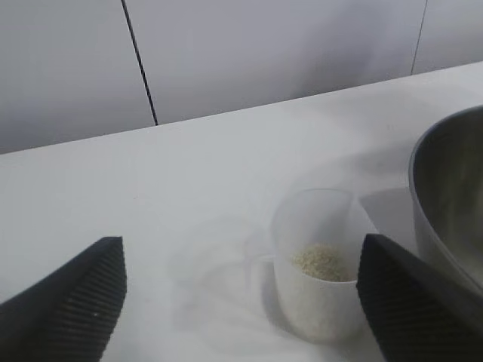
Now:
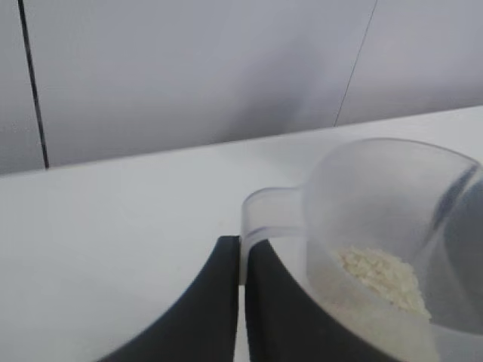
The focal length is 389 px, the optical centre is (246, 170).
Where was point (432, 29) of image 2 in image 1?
out of view
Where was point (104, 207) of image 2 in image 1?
[186, 145]
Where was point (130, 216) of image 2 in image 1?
[204, 151]
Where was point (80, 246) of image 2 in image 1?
[168, 171]
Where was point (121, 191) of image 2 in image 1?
[200, 134]
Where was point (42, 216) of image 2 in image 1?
[145, 152]
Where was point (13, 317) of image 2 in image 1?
[124, 213]
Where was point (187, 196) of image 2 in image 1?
[249, 136]
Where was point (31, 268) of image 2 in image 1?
[136, 185]
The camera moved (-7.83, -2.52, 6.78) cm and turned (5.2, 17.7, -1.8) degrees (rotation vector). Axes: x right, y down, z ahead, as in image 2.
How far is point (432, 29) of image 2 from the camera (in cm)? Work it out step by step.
In image 1: out of view, so can't triangulate
Depth ~ 64.2 cm
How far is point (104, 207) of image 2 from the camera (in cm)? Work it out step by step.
In image 1: (186, 145)
Lens distortion: small
Without the rotation = (186, 145) rotated by (-5.2, -17.7, 1.8) degrees = (53, 176)
Shift in x = 53 - 104 = -51 px
Pixels from centre = 53 - 246 = -193 px
Depth = (focal length * move right - pixels from centre * move ahead) / shift = (389 * (-7.83) - (-193) * 6.78) / (-51) = (-3045.87 - (-1308.54)) / (-51) = -1737.33 / (-51) = 34.1 cm
